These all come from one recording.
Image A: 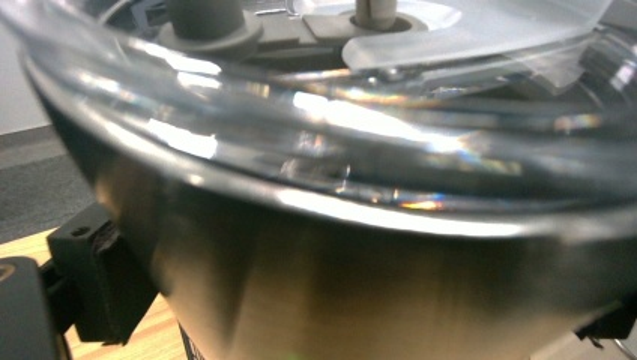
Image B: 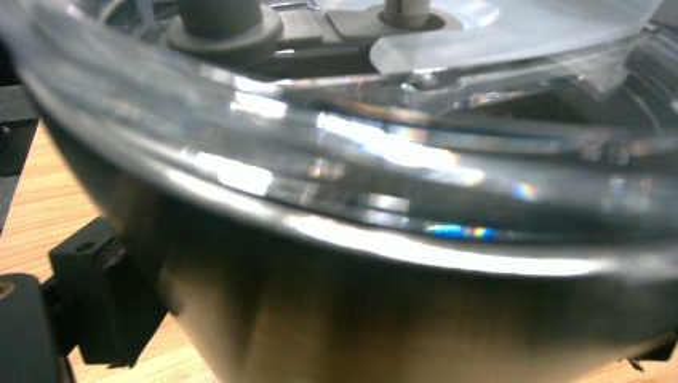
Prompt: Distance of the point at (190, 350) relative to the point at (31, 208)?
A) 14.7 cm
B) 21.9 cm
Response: A)

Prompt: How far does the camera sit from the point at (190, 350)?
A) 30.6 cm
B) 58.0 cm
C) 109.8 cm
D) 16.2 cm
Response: D)

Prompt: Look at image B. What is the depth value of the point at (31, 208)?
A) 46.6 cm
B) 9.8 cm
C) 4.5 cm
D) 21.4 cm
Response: D)

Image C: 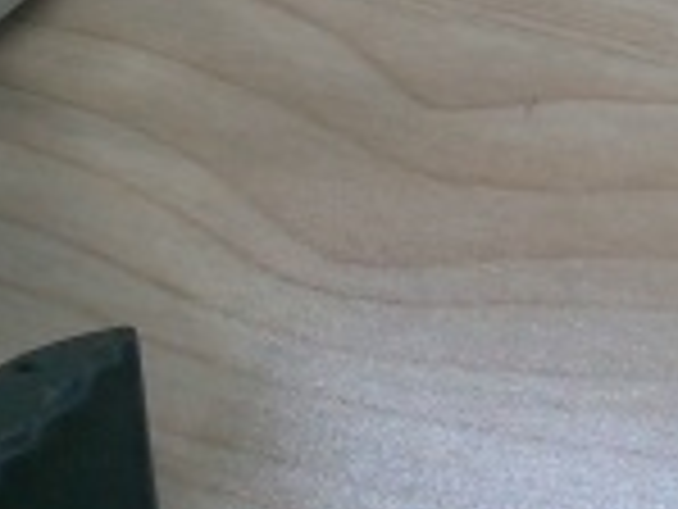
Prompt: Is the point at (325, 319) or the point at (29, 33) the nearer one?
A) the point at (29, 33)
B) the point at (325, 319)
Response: B)

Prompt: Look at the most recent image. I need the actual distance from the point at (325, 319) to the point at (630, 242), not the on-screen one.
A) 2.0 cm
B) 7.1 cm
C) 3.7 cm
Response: C)

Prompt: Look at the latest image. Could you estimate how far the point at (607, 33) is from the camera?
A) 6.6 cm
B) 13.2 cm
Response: B)

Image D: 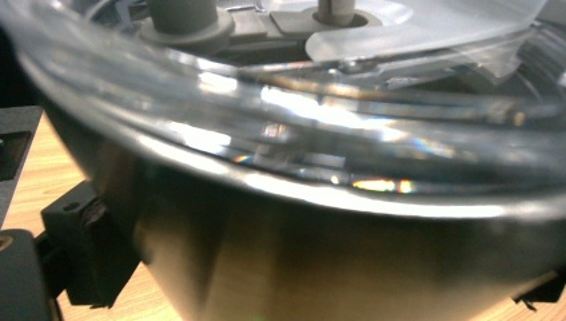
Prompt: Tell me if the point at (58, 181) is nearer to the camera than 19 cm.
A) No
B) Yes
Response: A)

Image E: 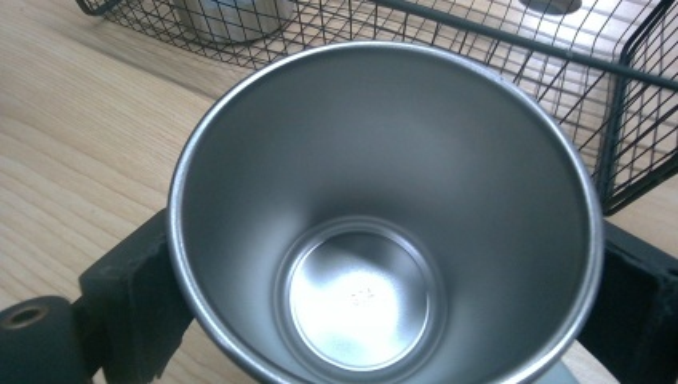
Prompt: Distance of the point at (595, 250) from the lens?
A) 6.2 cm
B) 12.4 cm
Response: A)

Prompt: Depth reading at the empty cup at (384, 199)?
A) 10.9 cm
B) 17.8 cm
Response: A)

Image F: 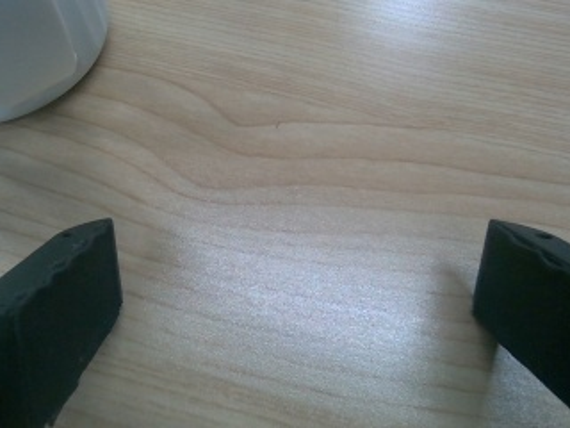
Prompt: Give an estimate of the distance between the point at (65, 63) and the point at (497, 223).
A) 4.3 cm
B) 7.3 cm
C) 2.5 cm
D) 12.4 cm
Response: D)

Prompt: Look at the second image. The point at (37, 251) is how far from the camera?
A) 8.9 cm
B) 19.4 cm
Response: B)

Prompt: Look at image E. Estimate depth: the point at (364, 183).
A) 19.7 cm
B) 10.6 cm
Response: B)

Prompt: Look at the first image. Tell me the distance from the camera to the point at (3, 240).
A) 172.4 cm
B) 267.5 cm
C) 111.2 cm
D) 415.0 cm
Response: C)

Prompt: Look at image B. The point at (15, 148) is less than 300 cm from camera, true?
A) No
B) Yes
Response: B)

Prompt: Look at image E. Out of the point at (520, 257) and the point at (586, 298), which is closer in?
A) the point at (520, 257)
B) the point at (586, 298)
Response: B)

